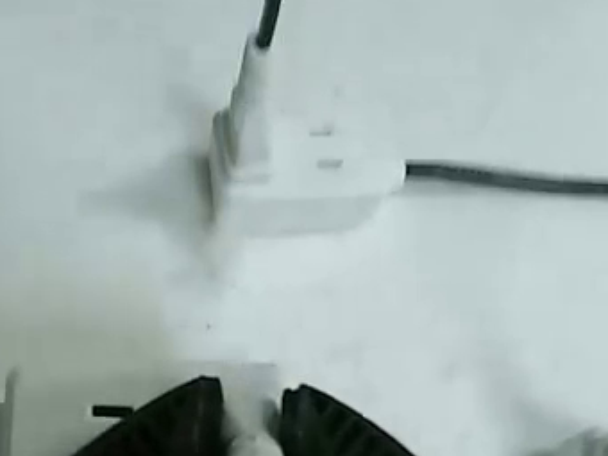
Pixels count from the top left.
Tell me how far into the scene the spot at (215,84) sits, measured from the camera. 0.253 m.
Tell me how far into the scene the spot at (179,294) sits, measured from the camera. 0.216 m.
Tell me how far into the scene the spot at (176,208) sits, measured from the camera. 0.229 m.
